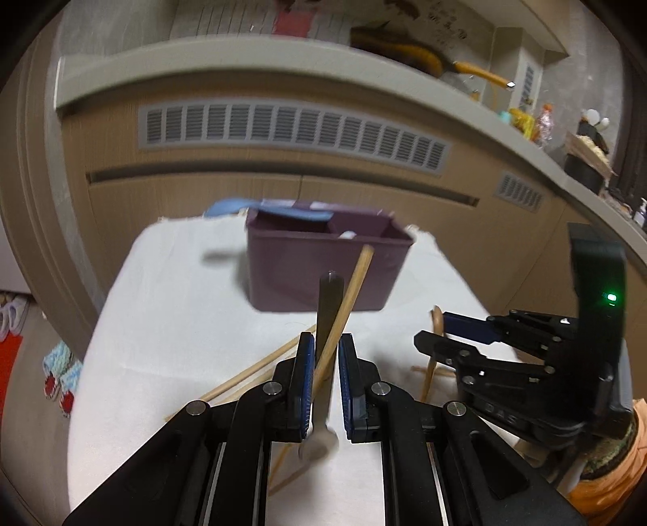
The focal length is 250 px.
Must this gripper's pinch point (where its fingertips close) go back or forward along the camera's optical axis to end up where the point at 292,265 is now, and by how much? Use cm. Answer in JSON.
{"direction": "forward", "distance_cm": 12.1}

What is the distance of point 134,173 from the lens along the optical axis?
1.072 ft

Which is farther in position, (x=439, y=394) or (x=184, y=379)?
(x=439, y=394)

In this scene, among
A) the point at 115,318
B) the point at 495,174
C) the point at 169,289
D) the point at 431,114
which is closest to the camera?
the point at 115,318

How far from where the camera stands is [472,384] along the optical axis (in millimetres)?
115

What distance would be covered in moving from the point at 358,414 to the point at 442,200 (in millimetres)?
541

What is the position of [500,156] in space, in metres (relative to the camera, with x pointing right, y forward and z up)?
(0.421, 0.437, 0.280)

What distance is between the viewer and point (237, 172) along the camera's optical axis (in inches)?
15.24

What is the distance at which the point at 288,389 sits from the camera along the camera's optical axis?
0.08m

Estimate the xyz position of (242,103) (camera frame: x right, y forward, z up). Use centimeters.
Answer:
(-12.7, 30.4, 26.2)

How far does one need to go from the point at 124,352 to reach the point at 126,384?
40 millimetres

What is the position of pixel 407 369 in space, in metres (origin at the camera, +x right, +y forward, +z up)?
(0.094, 0.259, -0.110)

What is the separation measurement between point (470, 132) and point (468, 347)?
1.555 feet

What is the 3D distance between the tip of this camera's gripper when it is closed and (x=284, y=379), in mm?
45

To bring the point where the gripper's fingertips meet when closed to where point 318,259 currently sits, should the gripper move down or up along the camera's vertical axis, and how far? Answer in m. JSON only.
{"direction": "up", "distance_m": 0.049}

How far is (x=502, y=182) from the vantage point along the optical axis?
487 millimetres

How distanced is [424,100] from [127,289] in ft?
1.78

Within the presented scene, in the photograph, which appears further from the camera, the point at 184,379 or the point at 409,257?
the point at 409,257

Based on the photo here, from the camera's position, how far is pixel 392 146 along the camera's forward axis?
40.0 cm

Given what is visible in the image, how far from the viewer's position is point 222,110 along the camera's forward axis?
0.30 metres

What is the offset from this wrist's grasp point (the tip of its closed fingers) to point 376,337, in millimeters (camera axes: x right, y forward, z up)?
(63, 159, -43)

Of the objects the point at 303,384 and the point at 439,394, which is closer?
the point at 303,384

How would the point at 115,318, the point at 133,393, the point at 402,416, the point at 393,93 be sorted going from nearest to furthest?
the point at 402,416
the point at 133,393
the point at 115,318
the point at 393,93

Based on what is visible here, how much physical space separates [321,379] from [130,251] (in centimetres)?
38.0

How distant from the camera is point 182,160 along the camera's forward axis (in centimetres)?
34.0

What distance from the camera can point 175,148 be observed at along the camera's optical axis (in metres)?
0.32

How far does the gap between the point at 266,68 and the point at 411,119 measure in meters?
0.27
